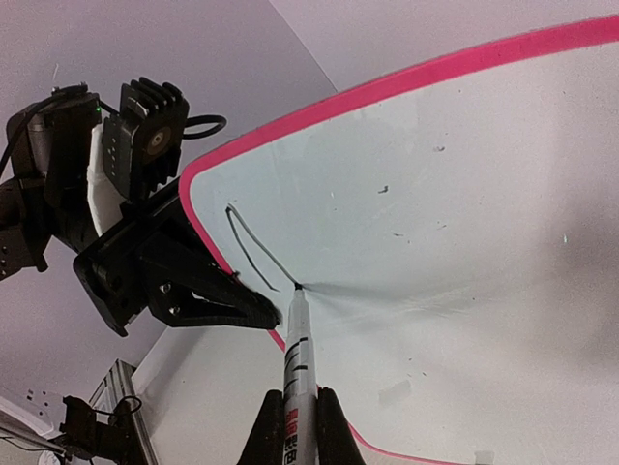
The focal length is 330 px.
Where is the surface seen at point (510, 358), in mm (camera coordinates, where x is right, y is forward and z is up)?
(86, 112, -51)

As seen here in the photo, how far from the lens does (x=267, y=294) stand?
0.16 meters

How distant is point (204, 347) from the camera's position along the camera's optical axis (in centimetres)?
50.9

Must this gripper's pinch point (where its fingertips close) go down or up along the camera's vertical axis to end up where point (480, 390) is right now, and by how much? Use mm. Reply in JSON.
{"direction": "down", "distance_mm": 25}

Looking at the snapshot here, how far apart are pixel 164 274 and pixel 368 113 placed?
0.13m

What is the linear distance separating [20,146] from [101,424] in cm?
47.8

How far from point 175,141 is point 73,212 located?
11.3cm

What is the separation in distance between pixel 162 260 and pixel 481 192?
0.487 feet

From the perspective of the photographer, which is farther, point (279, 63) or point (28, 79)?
point (279, 63)

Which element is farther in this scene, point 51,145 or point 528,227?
point 51,145

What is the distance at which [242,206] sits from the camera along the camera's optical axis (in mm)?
132

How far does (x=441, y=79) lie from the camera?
0.07 meters

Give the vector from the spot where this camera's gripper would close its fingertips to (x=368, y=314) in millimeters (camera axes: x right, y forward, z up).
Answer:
(26, 40, 18)

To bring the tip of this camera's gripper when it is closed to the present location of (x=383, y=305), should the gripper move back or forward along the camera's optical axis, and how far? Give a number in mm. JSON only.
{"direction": "forward", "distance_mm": 33}

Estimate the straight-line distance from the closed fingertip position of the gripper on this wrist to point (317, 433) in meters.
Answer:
0.02

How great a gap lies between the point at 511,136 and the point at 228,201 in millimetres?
105

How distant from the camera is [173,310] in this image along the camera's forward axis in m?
0.18

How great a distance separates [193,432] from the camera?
411 mm

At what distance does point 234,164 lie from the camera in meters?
0.12

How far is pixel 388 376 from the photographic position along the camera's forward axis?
158 millimetres

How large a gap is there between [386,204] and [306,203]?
2.9cm

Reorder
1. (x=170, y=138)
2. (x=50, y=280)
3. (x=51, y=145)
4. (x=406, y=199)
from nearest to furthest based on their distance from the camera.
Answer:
(x=406, y=199) → (x=170, y=138) → (x=51, y=145) → (x=50, y=280)

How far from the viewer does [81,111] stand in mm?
174

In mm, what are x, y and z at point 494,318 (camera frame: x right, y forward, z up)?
(69, 104, -30)

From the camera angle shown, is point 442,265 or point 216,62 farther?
point 216,62

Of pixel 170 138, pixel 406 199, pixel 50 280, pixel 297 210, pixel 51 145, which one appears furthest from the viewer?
pixel 50 280

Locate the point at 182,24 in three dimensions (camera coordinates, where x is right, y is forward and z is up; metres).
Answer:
(-0.215, 0.493, 0.376)
